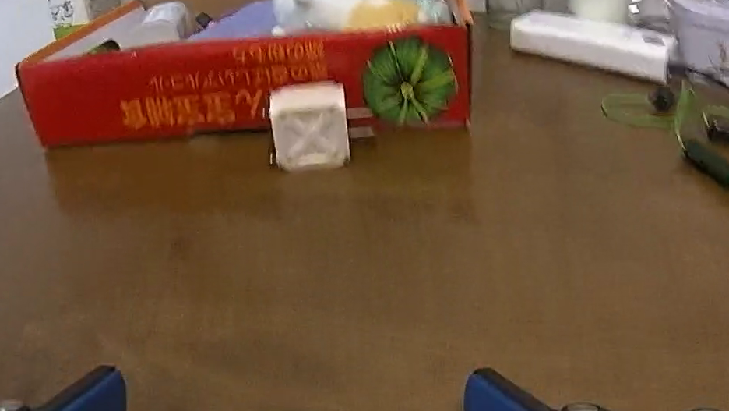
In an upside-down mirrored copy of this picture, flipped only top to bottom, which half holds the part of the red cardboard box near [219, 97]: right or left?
left
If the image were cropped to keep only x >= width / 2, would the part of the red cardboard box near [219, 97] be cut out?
yes
